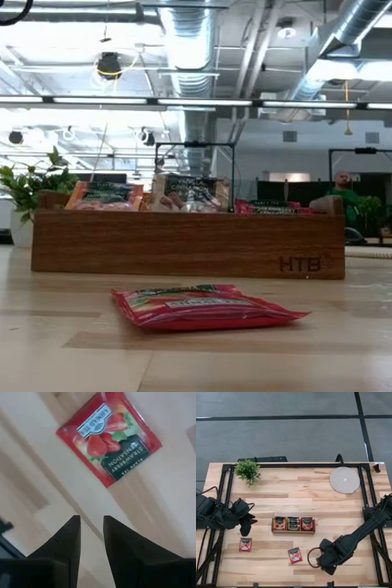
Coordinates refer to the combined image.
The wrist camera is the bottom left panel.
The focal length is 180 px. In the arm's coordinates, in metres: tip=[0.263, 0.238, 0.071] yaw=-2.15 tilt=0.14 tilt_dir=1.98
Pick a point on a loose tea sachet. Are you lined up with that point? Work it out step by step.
Loose tea sachet: pixel (109, 439)
Going straight down, the gripper lands at: (92, 473)
Gap right in the picture ~ 0.014 m
Gap up in the picture ~ 0.035 m
Picture right, in the arm's axes = (cos(yaw), sin(yaw)) = (cos(-2.15), sin(-2.15)) = (-0.547, -0.837)
Picture up, in the arm's axes = (-sin(yaw), cos(yaw)) = (0.837, -0.547)
Move = gap right * picture right + gap up * picture up = 0.014 * (-0.547, -0.837) + 0.035 * (0.837, -0.547) = (0.022, -0.031) m
Target = tip + move = (0.263, 0.238) + (0.022, -0.031) = (0.285, 0.207) m
Length of the move = sqrt(0.022**2 + (-0.031)**2) = 0.038 m
Lined up (within 0.02 m)? 0.038 >= 0.02, so no
